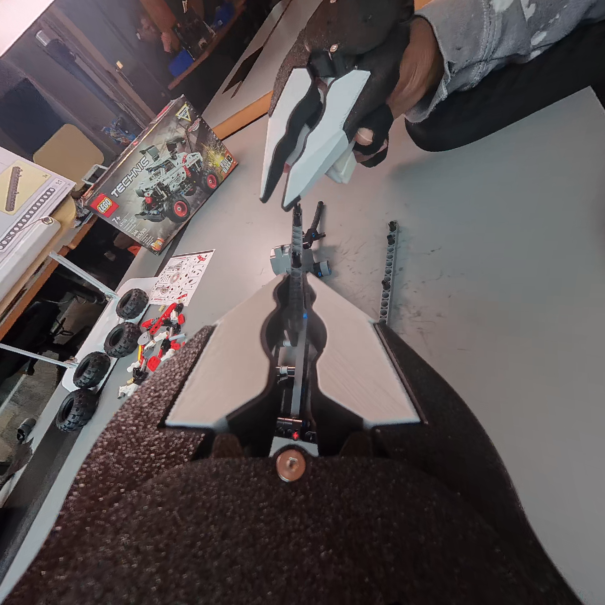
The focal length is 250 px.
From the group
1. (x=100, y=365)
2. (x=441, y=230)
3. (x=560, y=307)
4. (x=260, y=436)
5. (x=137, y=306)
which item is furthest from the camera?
(x=137, y=306)

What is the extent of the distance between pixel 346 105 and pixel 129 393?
0.40m

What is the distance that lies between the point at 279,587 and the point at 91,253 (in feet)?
7.26

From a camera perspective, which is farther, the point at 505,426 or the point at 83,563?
the point at 505,426

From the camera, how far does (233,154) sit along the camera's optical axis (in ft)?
1.96

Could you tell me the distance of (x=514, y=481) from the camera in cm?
13.1

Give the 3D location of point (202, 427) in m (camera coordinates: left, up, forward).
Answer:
(0.025, -0.031, 0.063)

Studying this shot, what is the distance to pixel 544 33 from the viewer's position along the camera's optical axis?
0.21m

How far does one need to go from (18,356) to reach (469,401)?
6.477ft

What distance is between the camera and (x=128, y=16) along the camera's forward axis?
9.368 ft

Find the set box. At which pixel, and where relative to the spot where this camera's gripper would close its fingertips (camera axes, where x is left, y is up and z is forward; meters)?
(160,176), offset (0.265, 0.220, 0.321)

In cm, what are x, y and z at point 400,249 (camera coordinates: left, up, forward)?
(-9.1, 5.0, 23.6)

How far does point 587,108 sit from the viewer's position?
0.681 ft

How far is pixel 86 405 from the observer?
0.35 m

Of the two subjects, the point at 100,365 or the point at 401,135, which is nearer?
the point at 401,135

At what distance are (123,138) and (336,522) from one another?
2713 millimetres

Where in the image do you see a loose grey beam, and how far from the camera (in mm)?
(389, 271), 224 mm

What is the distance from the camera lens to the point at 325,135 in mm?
176

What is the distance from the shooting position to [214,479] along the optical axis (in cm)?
4.9
